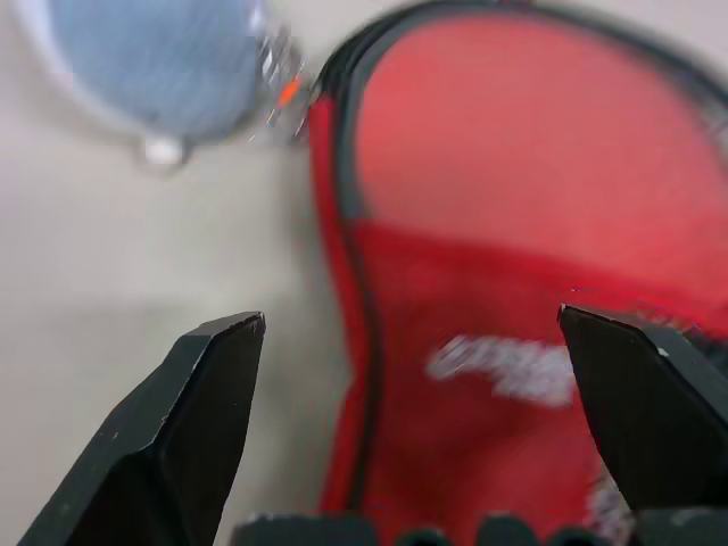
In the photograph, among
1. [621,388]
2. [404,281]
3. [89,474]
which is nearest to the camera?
[89,474]

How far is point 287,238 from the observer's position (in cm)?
14.5

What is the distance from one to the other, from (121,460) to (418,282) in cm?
9.4

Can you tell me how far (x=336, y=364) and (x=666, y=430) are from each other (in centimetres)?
7.8

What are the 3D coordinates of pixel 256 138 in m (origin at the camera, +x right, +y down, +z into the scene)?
(-0.035, -0.047, 0.156)

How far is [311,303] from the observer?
0.135 m

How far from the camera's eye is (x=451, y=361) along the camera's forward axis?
0.121 m

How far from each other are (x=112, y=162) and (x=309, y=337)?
8.4 centimetres

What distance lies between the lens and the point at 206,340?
0.251 ft

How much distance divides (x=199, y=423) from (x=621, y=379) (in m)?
0.073

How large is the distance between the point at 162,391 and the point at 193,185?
0.311ft

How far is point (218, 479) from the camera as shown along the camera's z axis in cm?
7.5

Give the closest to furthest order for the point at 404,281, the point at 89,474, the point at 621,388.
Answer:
the point at 89,474
the point at 621,388
the point at 404,281

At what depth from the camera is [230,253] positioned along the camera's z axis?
5.49 inches

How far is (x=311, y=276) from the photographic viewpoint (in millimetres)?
140

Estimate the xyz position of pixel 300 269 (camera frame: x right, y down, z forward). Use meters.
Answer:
(-0.018, -0.001, 0.141)

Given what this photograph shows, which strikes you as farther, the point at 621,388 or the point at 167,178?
the point at 167,178

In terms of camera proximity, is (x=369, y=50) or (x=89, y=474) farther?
(x=369, y=50)

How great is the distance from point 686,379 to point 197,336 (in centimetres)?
7.8

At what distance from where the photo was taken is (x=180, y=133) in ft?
0.488

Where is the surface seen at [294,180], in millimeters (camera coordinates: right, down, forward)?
(-22, -32, 154)

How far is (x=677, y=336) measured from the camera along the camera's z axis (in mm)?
75
